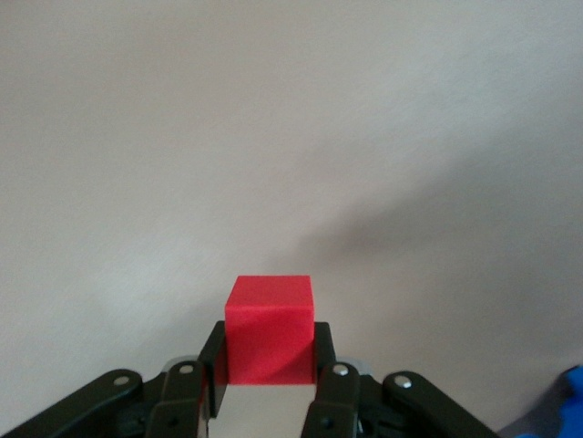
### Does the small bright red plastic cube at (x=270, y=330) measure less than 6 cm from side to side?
yes

